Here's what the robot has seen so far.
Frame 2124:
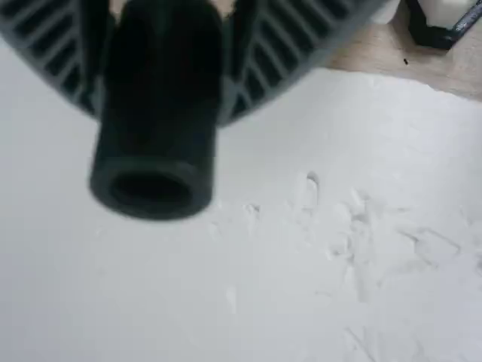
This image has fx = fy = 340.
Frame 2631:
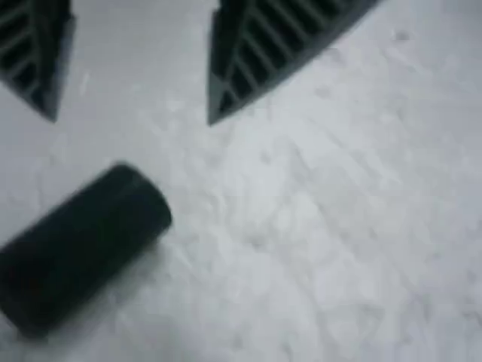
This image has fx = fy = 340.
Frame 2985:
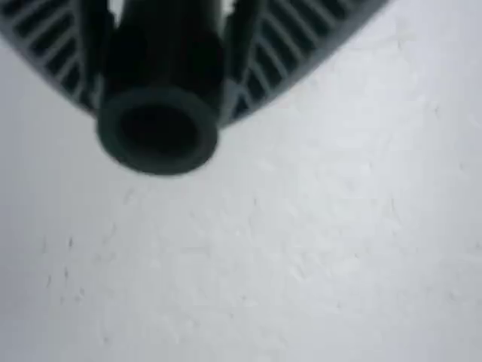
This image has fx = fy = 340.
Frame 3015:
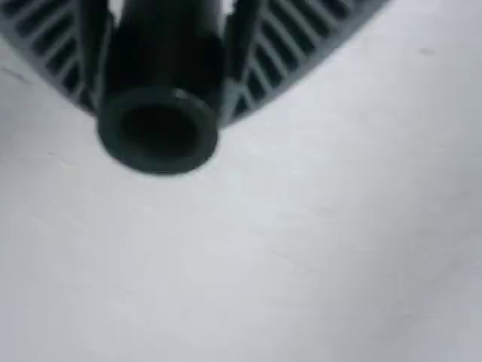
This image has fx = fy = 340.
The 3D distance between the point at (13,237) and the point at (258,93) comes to 27.8 cm.
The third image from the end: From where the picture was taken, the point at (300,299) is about 18.4 cm away.
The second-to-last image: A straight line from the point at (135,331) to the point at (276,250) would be 12.8 cm long.
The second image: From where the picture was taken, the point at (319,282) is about 18.4 cm away.
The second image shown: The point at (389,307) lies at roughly 18.9 cm from the camera.
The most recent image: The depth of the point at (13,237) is 28.0 cm.
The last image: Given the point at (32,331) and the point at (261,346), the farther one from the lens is the point at (32,331).
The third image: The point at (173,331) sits 26.0 cm from the camera.
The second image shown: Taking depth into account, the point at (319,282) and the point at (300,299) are 1.4 cm apart.
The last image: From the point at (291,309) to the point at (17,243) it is 22.1 cm.
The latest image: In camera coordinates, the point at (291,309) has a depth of 21.0 cm.
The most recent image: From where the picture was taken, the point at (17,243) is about 27.6 cm away.
